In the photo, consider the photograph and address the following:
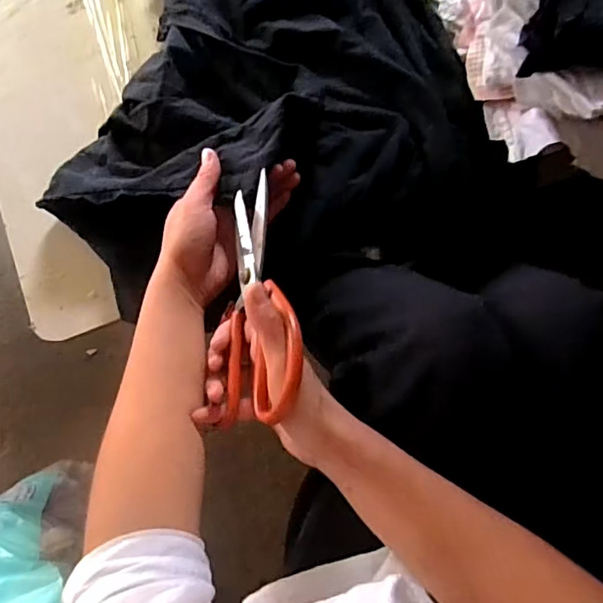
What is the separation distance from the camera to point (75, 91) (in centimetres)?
54.4

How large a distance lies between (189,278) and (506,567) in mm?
298

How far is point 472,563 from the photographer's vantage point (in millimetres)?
343

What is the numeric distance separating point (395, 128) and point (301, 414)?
11.55 inches

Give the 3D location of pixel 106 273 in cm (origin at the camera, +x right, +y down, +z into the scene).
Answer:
(-18.9, -2.6, 50.5)

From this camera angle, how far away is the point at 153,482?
14.68 inches

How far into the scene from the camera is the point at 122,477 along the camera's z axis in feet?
1.191

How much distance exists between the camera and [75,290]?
0.508m

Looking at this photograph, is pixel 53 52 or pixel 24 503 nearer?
pixel 53 52

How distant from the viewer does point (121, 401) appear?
1.303 ft

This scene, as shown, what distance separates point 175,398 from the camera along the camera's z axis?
0.403m

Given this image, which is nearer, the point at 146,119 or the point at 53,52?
the point at 146,119

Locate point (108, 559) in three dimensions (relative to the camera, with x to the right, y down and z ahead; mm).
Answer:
(-122, 163, 322)

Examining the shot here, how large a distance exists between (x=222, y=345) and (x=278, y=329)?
0.082 meters

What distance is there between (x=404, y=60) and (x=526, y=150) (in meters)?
0.137

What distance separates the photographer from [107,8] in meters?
0.561

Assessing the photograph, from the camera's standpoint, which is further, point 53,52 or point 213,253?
point 53,52

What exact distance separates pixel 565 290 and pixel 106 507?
0.367 m

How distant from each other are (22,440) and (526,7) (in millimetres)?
944

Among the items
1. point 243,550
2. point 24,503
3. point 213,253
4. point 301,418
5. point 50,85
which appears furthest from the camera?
point 243,550

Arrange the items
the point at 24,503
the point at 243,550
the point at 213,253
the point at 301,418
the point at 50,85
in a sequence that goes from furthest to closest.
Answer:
the point at 243,550, the point at 24,503, the point at 50,85, the point at 213,253, the point at 301,418

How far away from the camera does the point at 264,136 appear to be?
464 mm

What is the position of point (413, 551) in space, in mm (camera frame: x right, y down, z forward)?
(71, 165, 363)
